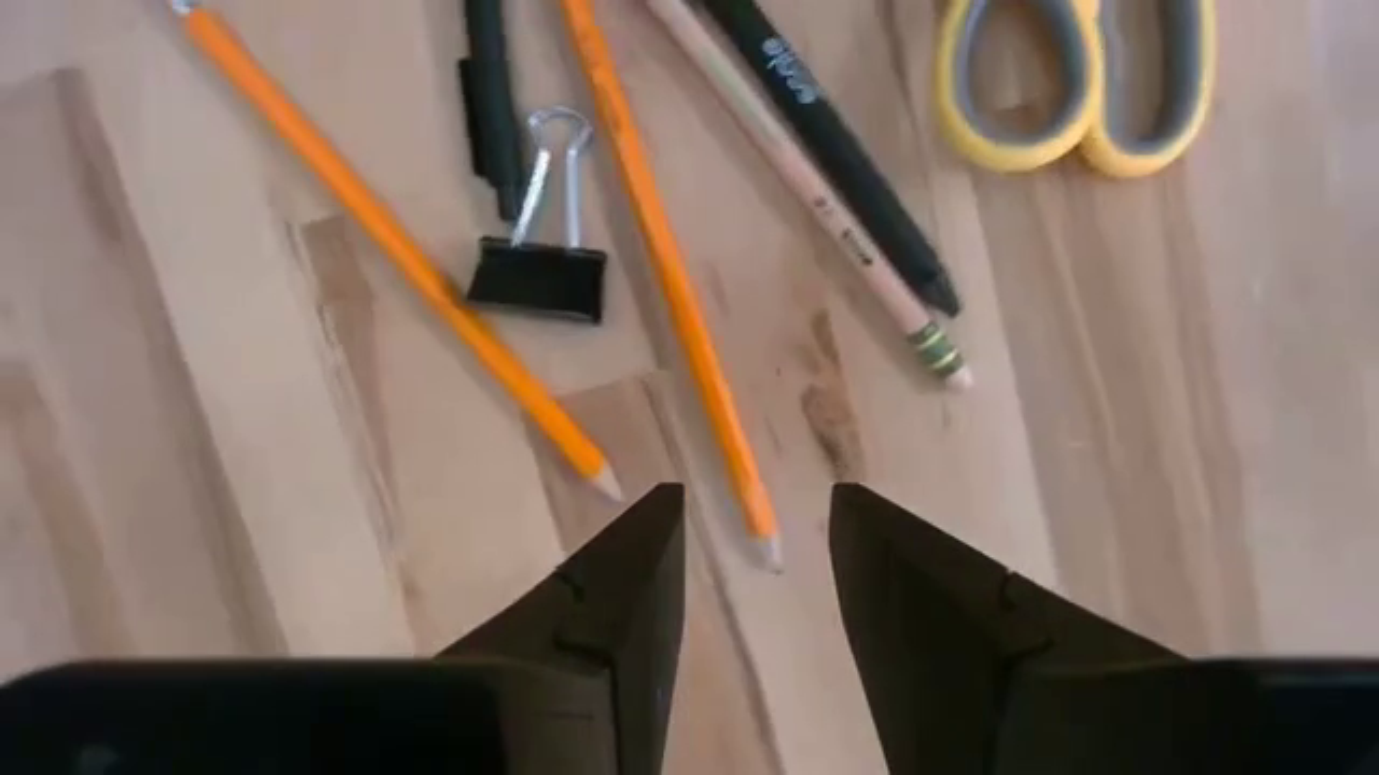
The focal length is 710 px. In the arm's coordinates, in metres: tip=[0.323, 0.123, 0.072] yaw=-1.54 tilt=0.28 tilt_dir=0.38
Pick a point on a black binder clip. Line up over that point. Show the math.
Black binder clip: pixel (539, 272)
Going straight down, the gripper lands at: (769, 432)
Offset right in the image ≈ -0.059 m
Offset up in the image ≈ 0.041 m
Image right, in the arm's axes = (cos(yaw), sin(yaw)) = (cos(-1.54), sin(-1.54)) = (0.031, -1.000)
Image up, in the arm's axes = (-sin(yaw), cos(yaw)) = (1.000, 0.031)
Move = offset right * image right + offset up * image up = -0.059 * (0.031, -1.000) + 0.041 * (1.000, 0.031) = (0.039, 0.060) m
New position = tip + move = (0.323, 0.123) + (0.039, 0.060) = (0.362, 0.183) m
Length of the move = sqrt(0.039^2 + 0.060^2) = 0.072 m
Lined up before moving (within 0.02 m)? 0.072 >= 0.02, so no
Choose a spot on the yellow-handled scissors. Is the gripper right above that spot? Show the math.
Yellow-handled scissors: pixel (1076, 87)
Going straight down, the gripper lands at: (769, 432)
Offset right in the image ≈ 0.069 m
Offset up in the image ≈ 0.083 m
Image right, in the arm's axes = (cos(yaw), sin(yaw)) = (cos(-1.54), sin(-1.54)) = (0.031, -1.000)
Image up, in the arm's axes = (-sin(yaw), cos(yaw)) = (1.000, 0.031)
Move = offset right * image right + offset up * image up = 0.069 * (0.031, -1.000) + 0.083 * (1.000, 0.031) = (0.085, -0.066) m
New position = tip + move = (0.323, 0.123) + (0.085, -0.066) = (0.408, 0.057) m
Length of the move = sqrt(0.085^2 + (-0.066)^2) = 0.108 m
Lined up (within 0.02 m)? 0.108 >= 0.02, so no
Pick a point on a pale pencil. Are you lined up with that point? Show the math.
Pale pencil: pixel (813, 199)
Going straight down, the gripper lands at: (769, 432)
Offset right in the image ≈ 0.010 m
Offset up in the image ≈ 0.060 m
Image right, in the arm's axes = (cos(yaw), sin(yaw)) = (cos(-1.54), sin(-1.54)) = (0.031, -1.000)
Image up, in the arm's axes = (-sin(yaw), cos(yaw)) = (1.000, 0.031)
Move = offset right * image right + offset up * image up = 0.010 * (0.031, -1.000) + 0.060 * (1.000, 0.031) = (0.060, -0.008) m
New position = tip + move = (0.323, 0.123) + (0.060, -0.008) = (0.383, 0.115) m
Length of the move = sqrt(0.060^2 + (-0.008)^2) = 0.061 m
Lined up (within 0.02 m)? 0.061 >= 0.02, so no
